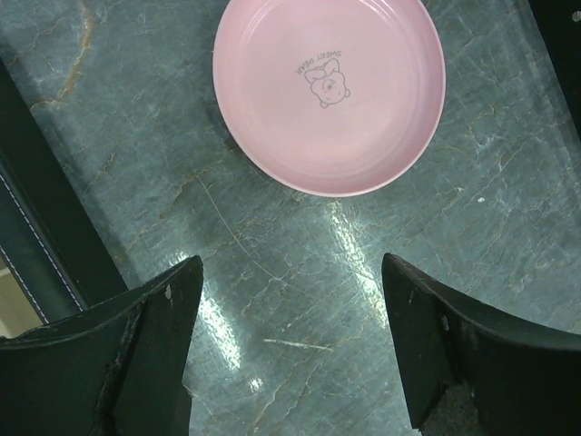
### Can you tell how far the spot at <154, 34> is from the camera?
0.285 m.

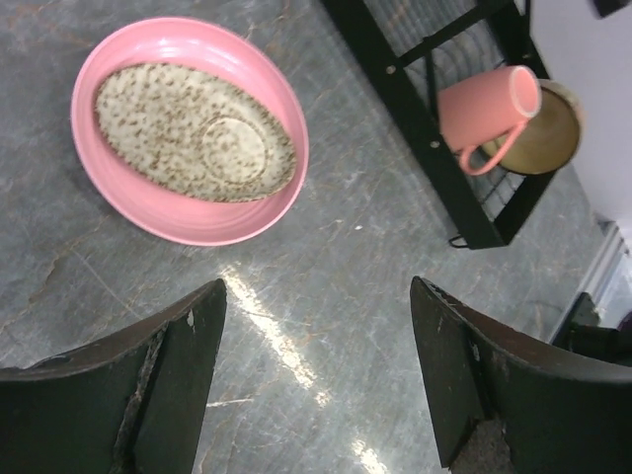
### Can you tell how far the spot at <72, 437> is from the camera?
0.061 m.

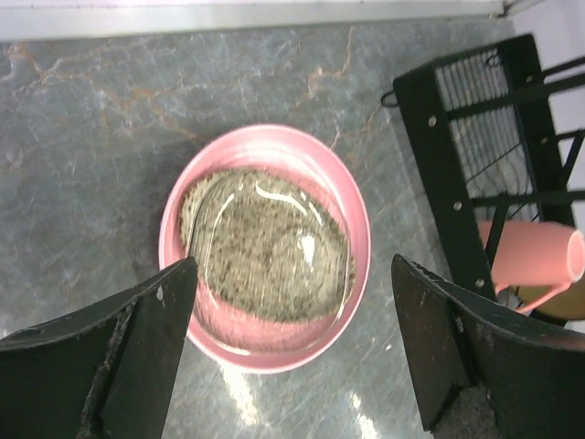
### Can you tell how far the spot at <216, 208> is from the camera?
0.278 m.

